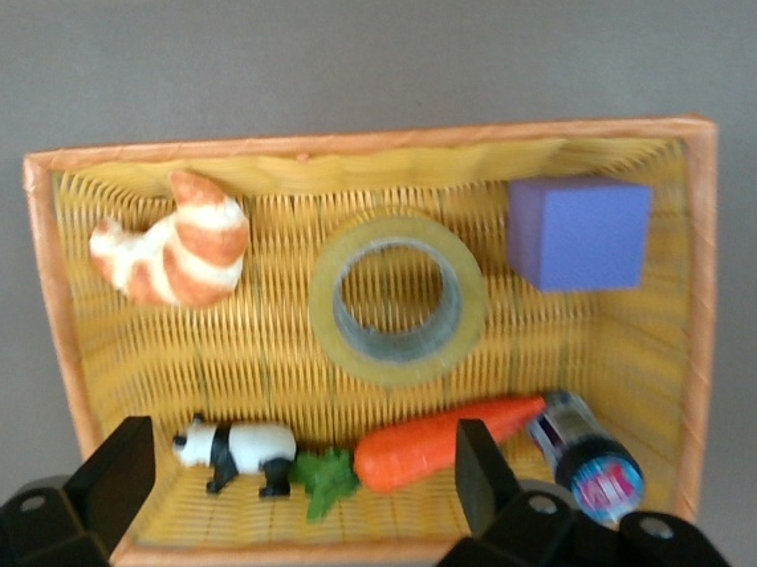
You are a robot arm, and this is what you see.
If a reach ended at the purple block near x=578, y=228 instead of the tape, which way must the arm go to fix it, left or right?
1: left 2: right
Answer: 1
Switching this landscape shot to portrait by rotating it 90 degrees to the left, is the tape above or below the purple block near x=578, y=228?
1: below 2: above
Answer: 1
